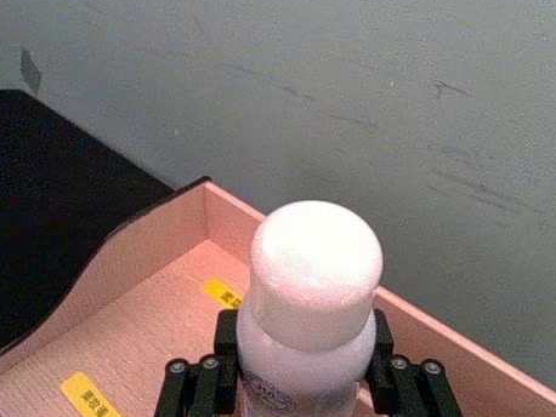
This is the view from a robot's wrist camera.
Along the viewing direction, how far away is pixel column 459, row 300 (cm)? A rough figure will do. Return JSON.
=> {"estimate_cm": 37}
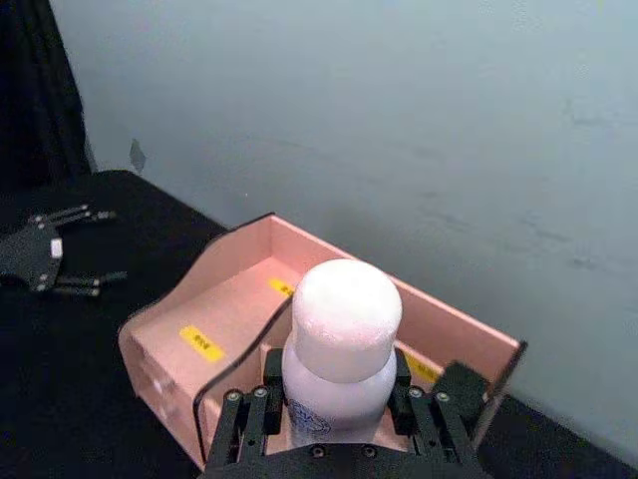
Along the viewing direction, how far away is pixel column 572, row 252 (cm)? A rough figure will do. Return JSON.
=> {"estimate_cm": 33}
